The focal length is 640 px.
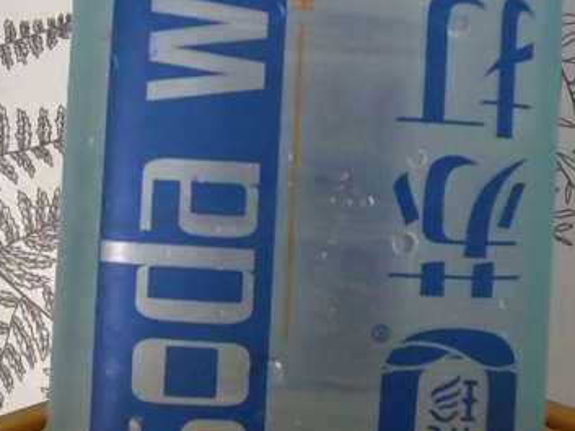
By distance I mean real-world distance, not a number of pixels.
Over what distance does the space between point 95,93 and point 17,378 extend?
85 mm

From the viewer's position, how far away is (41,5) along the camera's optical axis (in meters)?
0.12

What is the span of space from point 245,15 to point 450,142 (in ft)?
0.07

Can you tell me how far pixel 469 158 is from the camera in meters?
0.06

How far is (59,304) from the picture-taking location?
6.2cm

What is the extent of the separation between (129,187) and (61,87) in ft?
0.24

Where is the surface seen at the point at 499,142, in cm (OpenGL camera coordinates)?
(2.0, 0.7, -6.0)

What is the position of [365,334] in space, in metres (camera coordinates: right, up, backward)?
(0.007, -0.011, -0.060)

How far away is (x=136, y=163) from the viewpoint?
0.06 m

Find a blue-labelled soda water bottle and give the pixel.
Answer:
[305,129]

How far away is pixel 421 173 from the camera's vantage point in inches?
2.36

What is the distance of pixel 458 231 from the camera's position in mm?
60

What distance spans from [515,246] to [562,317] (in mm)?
57

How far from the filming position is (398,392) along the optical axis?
0.199ft

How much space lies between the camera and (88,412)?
0.200 feet
